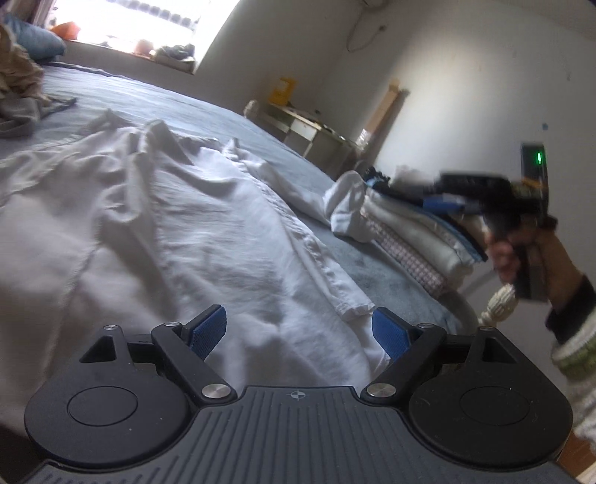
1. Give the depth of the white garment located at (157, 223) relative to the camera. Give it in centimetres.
~26.2 cm
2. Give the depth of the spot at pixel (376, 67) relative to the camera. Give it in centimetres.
~205.2 cm
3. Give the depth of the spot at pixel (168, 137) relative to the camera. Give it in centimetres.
~44.8 cm
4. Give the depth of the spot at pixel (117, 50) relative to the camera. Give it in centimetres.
~133.6 cm
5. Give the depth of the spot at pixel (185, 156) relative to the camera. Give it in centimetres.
~46.4 cm
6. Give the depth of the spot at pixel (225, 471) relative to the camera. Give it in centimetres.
~3.8 cm
